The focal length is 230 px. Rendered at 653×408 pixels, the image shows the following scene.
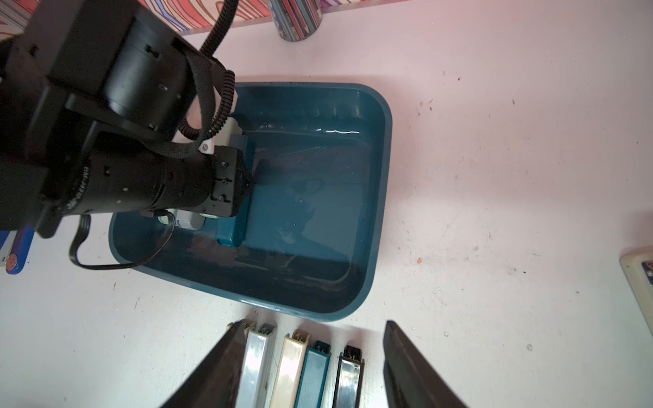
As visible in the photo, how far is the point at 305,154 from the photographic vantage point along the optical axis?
0.34m

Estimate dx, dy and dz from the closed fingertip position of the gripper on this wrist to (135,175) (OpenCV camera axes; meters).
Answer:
(-0.133, -0.070, 0.072)

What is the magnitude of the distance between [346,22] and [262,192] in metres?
0.30

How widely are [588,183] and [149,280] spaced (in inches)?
23.20

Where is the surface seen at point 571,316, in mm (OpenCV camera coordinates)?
(261, 108, 234)

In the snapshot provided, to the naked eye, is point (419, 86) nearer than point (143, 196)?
No

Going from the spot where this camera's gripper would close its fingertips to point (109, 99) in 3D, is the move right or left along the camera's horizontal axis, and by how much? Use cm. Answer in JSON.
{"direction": "left", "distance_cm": 12.0}

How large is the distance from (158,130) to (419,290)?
293mm

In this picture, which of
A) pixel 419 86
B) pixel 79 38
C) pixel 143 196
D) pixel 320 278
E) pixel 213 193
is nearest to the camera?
pixel 79 38

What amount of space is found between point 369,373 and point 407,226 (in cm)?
16.6

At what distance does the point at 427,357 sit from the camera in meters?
0.25

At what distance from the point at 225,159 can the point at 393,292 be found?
0.779 feet

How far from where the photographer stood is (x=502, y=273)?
255mm

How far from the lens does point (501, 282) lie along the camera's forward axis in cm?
25.4

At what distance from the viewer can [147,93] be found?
138 millimetres

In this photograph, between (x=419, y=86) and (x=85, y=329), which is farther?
(x=85, y=329)

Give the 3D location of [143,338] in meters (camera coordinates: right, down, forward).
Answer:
(-0.256, 0.185, 0.336)

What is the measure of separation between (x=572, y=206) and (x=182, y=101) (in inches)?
15.62

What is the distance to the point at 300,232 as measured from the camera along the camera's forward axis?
31.8 cm

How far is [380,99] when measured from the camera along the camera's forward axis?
0.26 m

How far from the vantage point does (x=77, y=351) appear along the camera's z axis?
0.36m

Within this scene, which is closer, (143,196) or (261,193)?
(143,196)

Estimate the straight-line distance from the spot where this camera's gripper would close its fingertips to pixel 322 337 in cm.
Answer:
21.4

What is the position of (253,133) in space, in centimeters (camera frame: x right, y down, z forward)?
(-10.3, -10.7, 37.2)

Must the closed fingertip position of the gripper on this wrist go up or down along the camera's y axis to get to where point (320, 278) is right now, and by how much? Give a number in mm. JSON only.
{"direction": "down", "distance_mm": 40}

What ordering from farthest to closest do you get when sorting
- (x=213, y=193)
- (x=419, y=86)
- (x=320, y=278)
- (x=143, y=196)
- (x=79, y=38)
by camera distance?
1. (x=419, y=86)
2. (x=320, y=278)
3. (x=213, y=193)
4. (x=143, y=196)
5. (x=79, y=38)

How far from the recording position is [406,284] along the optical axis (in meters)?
0.27
